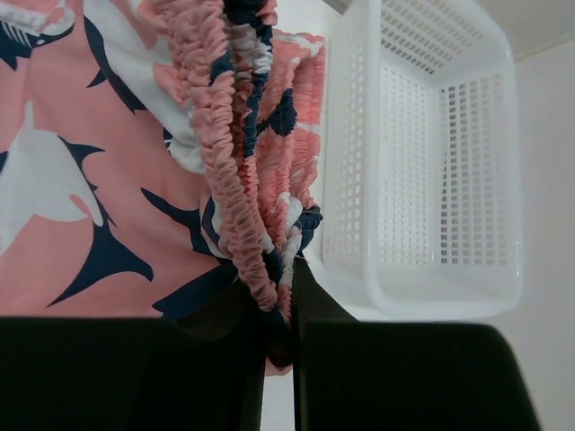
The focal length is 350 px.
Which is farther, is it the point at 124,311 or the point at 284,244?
the point at 124,311

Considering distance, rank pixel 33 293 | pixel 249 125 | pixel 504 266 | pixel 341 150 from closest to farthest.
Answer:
pixel 249 125 → pixel 33 293 → pixel 341 150 → pixel 504 266

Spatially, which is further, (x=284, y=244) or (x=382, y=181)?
(x=382, y=181)

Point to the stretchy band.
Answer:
(222, 166)

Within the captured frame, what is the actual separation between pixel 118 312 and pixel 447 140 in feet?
1.469

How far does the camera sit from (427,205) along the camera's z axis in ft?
1.570

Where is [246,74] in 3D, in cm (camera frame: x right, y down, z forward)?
(-1.3, -4.0, 10.2)

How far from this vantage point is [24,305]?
221 mm

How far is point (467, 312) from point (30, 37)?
1.375ft

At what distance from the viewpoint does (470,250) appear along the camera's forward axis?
444 millimetres

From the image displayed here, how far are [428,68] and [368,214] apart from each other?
0.304 metres

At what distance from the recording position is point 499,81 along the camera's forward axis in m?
0.443

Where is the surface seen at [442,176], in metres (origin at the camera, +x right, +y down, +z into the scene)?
(0.210, -0.050, 0.489)

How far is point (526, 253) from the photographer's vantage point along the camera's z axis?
1.396ft

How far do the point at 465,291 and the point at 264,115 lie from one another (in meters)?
0.360

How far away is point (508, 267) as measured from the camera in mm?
407

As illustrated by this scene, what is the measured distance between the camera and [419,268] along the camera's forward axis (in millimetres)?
450

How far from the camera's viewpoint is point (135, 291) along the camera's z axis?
252mm
